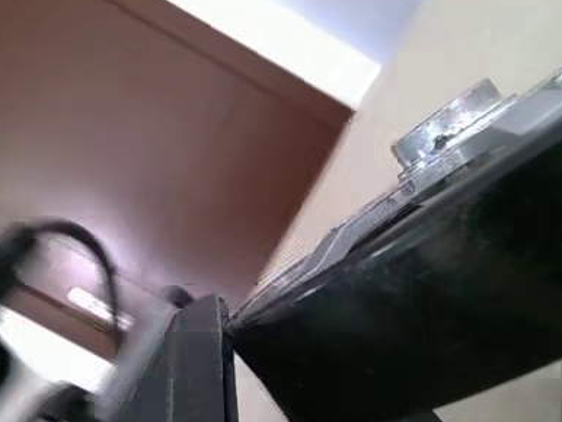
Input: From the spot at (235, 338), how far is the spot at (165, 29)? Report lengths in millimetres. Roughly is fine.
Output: 1332 millimeters
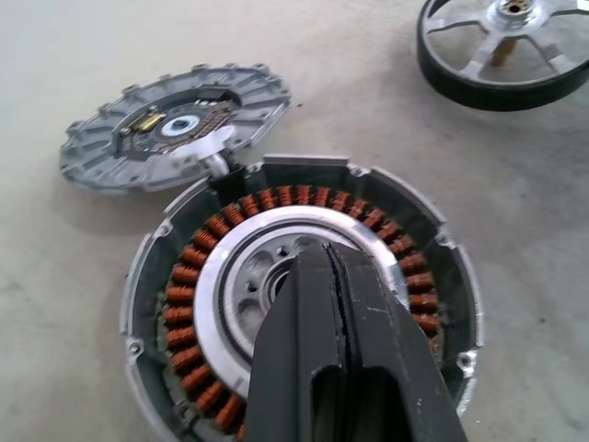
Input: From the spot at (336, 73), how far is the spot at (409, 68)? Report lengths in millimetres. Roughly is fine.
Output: 38 millimeters
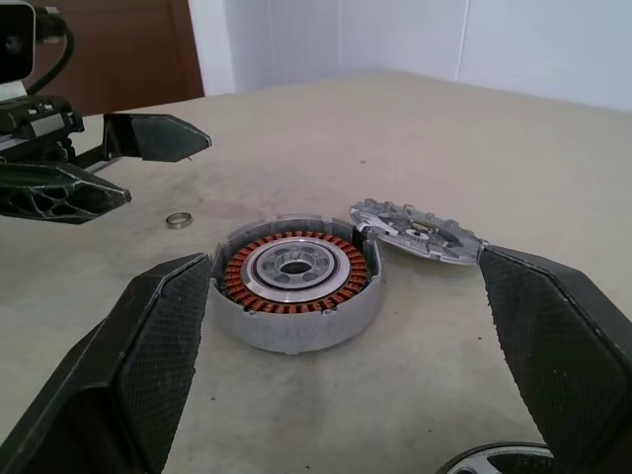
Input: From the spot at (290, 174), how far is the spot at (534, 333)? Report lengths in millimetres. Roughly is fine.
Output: 301 millimeters
